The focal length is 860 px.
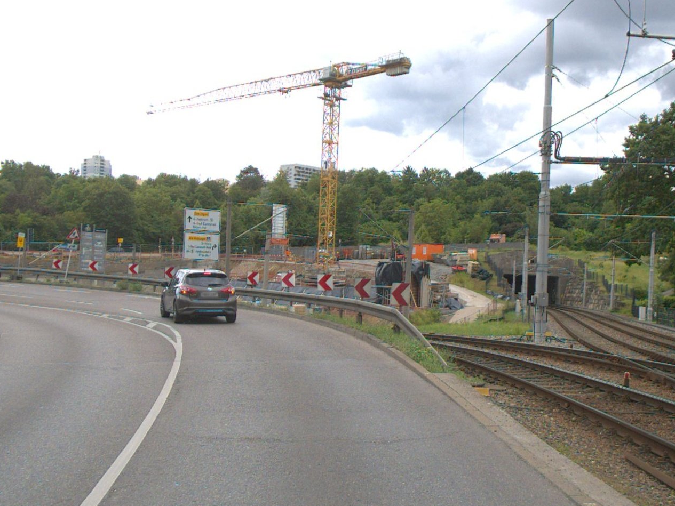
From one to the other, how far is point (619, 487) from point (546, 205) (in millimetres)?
26709

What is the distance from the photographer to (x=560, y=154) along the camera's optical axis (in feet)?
109

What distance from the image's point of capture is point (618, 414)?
12.0 meters

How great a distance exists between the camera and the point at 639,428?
10.6 metres

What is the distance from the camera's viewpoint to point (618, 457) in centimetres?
866

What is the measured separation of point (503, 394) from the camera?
1376cm

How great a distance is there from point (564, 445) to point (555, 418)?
2243mm

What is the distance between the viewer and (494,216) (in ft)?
107

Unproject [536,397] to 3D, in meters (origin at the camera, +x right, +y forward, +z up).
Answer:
(3.15, 13.52, -2.18)

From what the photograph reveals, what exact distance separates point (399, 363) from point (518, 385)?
2.20 meters

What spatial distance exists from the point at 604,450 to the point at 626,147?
68964 mm

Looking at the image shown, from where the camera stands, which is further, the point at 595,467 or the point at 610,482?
the point at 595,467

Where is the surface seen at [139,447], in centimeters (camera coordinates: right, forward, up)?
(-183, 802, -172)

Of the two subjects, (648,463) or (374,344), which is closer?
(648,463)

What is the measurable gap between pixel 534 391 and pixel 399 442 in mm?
6263

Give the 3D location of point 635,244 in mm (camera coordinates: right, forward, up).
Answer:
(26382, 75562, 732)

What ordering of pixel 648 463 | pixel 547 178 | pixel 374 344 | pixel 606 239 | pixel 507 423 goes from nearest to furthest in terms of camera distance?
pixel 648 463, pixel 507 423, pixel 374 344, pixel 547 178, pixel 606 239

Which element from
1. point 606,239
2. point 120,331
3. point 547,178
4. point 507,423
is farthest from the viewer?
point 606,239

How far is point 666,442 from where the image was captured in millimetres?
9635

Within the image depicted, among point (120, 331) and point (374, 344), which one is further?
point (120, 331)

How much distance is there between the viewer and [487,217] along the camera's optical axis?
107 feet

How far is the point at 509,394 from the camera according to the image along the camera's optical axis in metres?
13.8

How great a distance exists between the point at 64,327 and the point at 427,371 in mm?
14307
